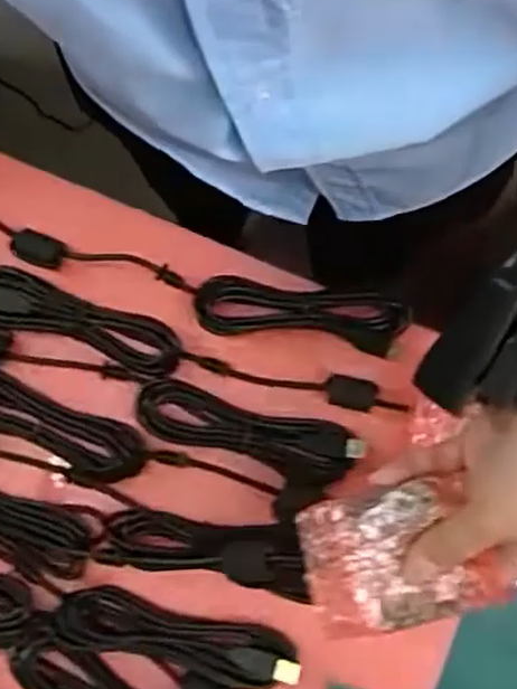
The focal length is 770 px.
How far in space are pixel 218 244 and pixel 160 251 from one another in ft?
0.150

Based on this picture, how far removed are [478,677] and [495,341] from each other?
32.9 cm

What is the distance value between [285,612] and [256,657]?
0.039 meters

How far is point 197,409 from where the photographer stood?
1.698 feet

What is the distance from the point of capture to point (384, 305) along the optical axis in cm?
53.7

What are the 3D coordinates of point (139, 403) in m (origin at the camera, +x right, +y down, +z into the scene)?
(-0.080, 0.039, 0.514)

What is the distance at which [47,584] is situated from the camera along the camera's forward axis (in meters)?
0.495

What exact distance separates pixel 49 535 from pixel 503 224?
448mm

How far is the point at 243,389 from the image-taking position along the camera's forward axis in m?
0.518

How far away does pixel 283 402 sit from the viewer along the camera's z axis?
1.701ft

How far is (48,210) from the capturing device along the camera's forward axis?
561mm

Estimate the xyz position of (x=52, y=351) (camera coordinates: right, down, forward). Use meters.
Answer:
(-0.141, 0.005, 0.522)

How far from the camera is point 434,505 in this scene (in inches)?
15.70

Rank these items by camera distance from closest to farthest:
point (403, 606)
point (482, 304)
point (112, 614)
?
1. point (482, 304)
2. point (403, 606)
3. point (112, 614)

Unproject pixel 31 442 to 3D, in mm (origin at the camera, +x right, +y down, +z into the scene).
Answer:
(-149, 64, 506)

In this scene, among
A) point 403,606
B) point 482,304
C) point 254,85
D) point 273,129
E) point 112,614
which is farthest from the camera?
point 112,614

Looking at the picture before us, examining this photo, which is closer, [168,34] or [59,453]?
[168,34]

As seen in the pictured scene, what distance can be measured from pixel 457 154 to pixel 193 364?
216mm

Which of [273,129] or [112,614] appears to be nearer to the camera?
[273,129]

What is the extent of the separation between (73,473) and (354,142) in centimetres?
28.9

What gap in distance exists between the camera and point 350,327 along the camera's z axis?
1.762ft

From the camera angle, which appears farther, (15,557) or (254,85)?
(15,557)

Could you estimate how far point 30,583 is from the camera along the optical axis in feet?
1.624
